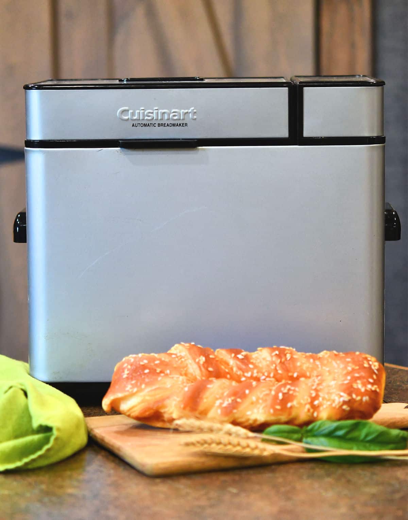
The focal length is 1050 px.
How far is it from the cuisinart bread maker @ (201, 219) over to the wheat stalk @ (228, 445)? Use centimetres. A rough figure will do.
The distance is about 24 centimetres.

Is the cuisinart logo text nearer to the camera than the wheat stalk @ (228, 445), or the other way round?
Pretty sure it's the wheat stalk.

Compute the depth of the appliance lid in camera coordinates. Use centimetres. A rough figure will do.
95 centimetres or so.

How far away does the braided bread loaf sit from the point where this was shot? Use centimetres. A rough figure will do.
Approximately 85 centimetres.

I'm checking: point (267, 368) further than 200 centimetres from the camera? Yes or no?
No

